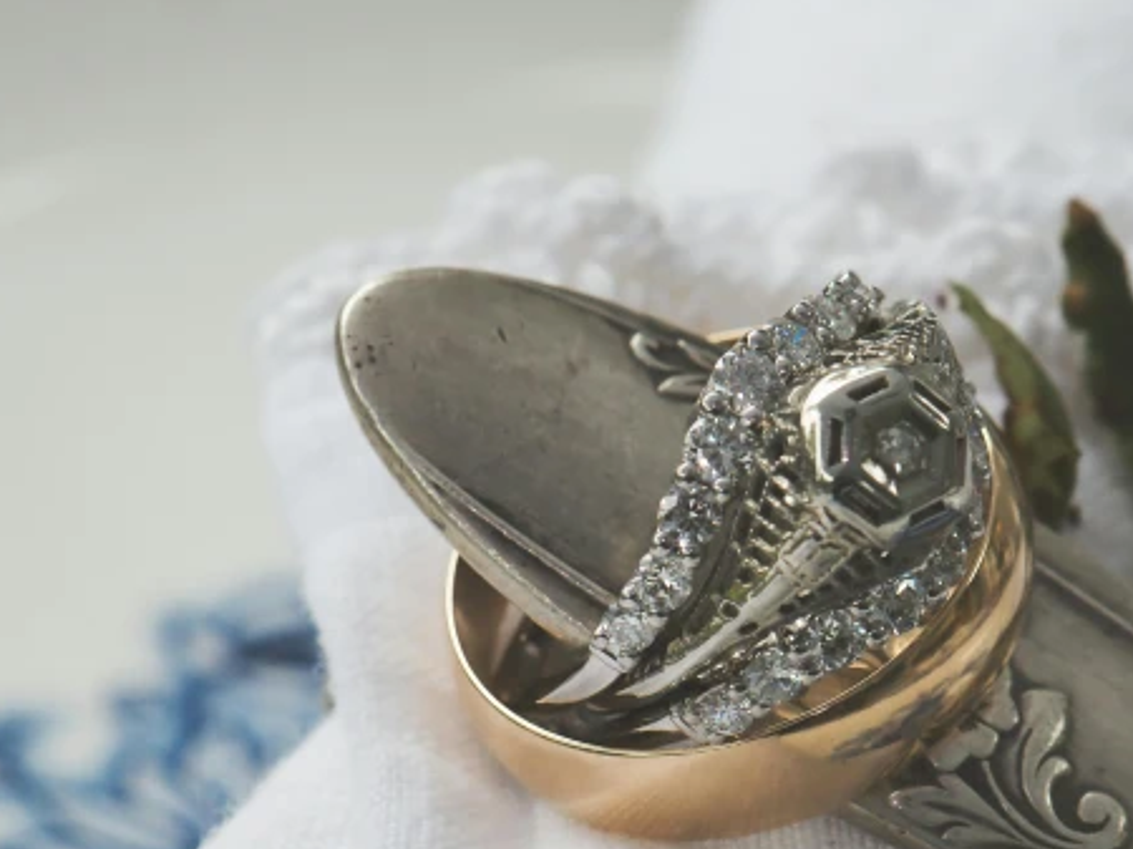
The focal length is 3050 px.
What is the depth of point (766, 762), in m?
0.106
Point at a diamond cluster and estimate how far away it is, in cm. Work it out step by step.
Pixel: (728, 454)
Opposite edges: (608, 656), (844, 273)
Span in pixels = √((844 - 608)² + (656 - 273)²) = 450 px
Actual span ≈ 1.5 cm
Depth = focal length · actual span / span in pixels = 3050 · 1.5 / 450 = 10.2 cm
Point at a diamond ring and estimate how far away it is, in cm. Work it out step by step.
Pixel: (799, 517)
Opposite edges: (643, 734), (940, 326)
Span in pixels = √((940 - 643)² + (734 - 326)²) = 505 px
Actual span ≈ 1.7 cm
Depth = focal length · actual span / span in pixels = 3050 · 1.7 / 505 = 10.3 cm
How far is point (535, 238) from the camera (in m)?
0.124
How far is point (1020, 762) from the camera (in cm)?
11.2
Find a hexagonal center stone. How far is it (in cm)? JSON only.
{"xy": [887, 449], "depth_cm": 10.2}
